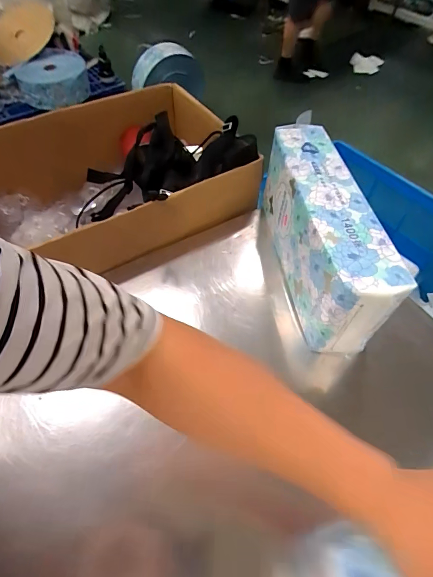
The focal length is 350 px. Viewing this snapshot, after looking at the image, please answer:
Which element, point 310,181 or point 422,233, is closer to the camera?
point 310,181

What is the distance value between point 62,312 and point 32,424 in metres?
0.343

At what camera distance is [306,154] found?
56.8 centimetres

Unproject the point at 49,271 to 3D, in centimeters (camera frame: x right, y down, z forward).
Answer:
(-10.8, -1.1, 23.0)

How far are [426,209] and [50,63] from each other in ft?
6.908

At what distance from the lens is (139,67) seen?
1.664 metres

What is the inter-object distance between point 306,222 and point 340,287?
0.403ft

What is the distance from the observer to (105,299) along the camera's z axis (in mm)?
251

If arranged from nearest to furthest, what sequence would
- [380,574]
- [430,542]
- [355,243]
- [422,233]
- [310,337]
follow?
[430,542], [380,574], [355,243], [310,337], [422,233]

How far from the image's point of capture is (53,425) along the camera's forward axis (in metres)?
0.481

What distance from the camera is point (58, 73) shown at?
2023 mm

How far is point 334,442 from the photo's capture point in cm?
24.7

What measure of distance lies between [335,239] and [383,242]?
0.062m

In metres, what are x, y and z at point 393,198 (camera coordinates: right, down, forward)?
(0.695, -0.353, 1.389)

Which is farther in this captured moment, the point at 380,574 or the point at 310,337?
the point at 310,337

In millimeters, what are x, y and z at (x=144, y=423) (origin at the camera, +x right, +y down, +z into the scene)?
(-94, 175, 461)

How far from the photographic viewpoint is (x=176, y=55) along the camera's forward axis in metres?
1.910

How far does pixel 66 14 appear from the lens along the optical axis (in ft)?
7.175

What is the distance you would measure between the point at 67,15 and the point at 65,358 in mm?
2770

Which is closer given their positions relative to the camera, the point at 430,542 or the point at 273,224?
the point at 430,542

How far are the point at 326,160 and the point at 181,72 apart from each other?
1.841 meters

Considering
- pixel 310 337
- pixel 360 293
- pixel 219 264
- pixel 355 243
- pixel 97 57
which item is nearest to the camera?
pixel 360 293

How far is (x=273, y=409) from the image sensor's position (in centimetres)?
25.7
